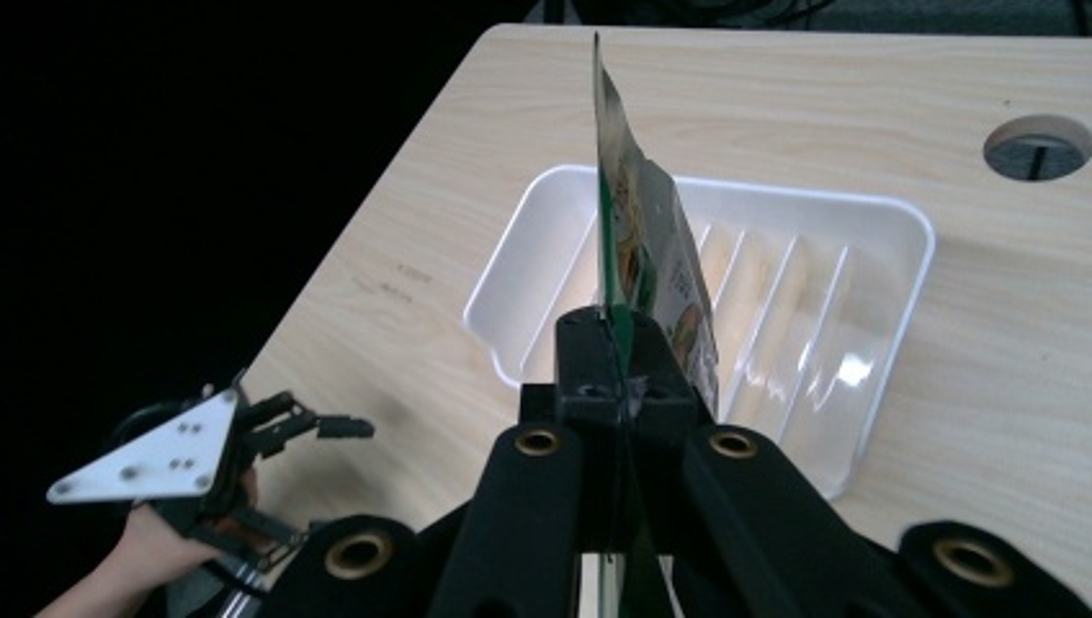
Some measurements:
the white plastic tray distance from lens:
35 centimeters.
